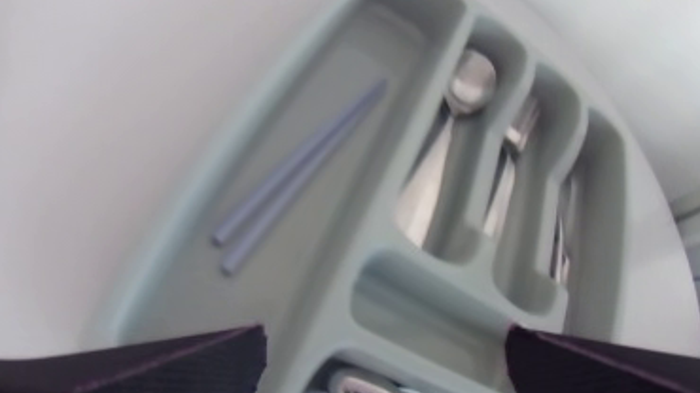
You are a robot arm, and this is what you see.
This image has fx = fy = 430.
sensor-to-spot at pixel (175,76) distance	244 millimeters
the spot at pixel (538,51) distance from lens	329 millimeters
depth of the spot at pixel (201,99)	245 millimeters
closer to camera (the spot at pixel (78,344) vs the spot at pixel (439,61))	the spot at pixel (78,344)
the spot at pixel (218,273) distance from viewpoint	207 millimeters
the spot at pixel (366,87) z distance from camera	303 millimeters
